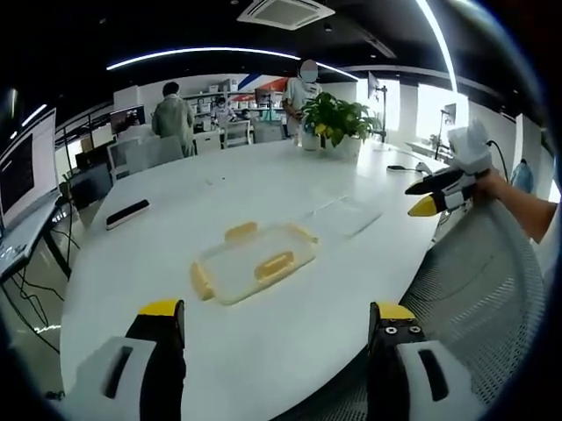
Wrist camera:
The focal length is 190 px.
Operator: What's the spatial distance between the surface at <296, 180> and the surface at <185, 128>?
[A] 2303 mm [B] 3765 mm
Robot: A
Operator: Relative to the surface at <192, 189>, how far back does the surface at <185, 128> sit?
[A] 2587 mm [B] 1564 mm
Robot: B
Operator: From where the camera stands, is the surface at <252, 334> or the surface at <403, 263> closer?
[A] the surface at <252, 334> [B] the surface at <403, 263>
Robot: A
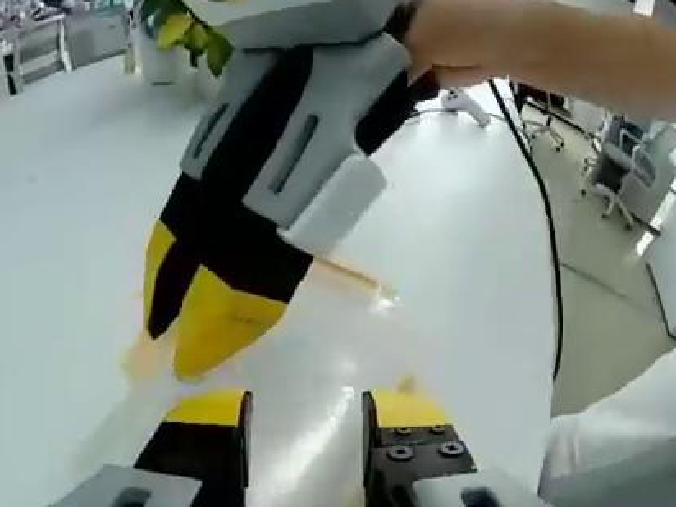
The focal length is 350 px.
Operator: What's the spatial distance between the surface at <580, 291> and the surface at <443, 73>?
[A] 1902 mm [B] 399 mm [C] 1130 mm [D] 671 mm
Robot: A
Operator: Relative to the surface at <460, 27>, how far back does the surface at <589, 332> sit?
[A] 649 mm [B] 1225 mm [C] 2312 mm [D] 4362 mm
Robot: B
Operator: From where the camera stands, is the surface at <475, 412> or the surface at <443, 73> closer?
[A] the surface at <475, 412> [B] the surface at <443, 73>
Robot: B
